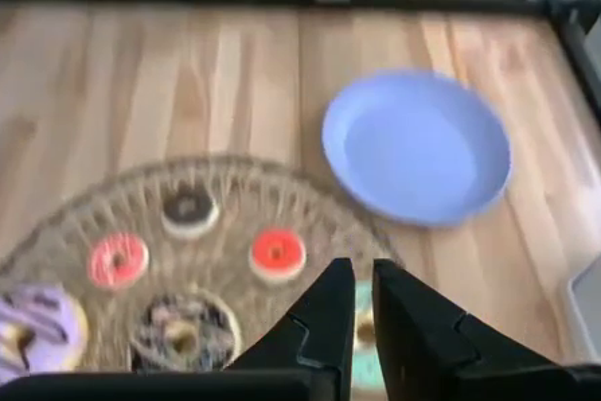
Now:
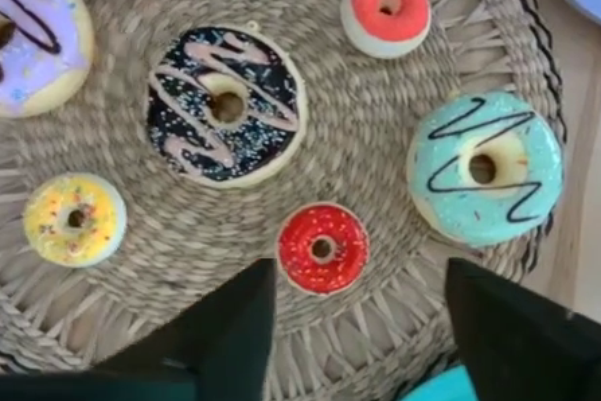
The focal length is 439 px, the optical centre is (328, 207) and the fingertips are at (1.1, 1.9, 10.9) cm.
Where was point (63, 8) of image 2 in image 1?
[68, 311]
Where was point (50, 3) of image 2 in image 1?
[59, 310]
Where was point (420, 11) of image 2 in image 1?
[296, 248]
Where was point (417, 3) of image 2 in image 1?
[293, 244]
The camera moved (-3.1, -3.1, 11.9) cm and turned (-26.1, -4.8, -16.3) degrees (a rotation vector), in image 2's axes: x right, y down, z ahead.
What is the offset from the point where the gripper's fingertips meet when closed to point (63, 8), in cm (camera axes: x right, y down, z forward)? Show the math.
Same point in image 1: (68, 311)
Lens distortion: small
Corrected for the turn = (68, 311) rotated by (26.1, 4.8, 16.3) degrees = (118, 38)
Shift in x = 118 − 63 = 55 px
Pixels from centre = 118 − 328 = -210 px
Depth = (focal length × move right − pixels from centre × move ahead) / shift = (439 × (-3.1) − (-210) × 11.9) / 55 = (-1360.9 − (-2499)) / 55 = 1138.1 / 55 = 20.7 cm
Right of the camera ≈ -12.6 cm
Down from the camera ≈ -9.5 cm
Offset = (right, down, depth) − fingertips = (-12.6, -9.5, 20.7) − (1.1, 1.9, 10.9) = (-13.7, -11.4, 9.8) cm
Would the fingertips close on that exact spot? no
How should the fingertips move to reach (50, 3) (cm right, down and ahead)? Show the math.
Same point in image 1: (59, 310)
Lens distortion: small
Corrected for the turn = (59, 310) rotated by (26.1, 4.8, 16.3) degrees = (109, 34)
Shift in x = 109 − 50 = 59 px
Pixels from centre = 109 − 328 = -219 px
Depth = (focal length × move right − pixels from centre × move ahead) / shift = (439 × (-3.1) − (-219) × 11.9) / 59 = (-1360.9 − (-2606.1)) / 59 = 1245.2 / 59 = 21.1 cm
Right of the camera ≈ -13.5 cm
Down from the camera ≈ -10.0 cm
Offset = (right, down, depth) − fingertips = (-13.5, -10.0, 21.1) − (1.1, 1.9, 10.9) = (-14.6, -11.9, 10.2) cm
Would the fingertips close on that exact spot? no
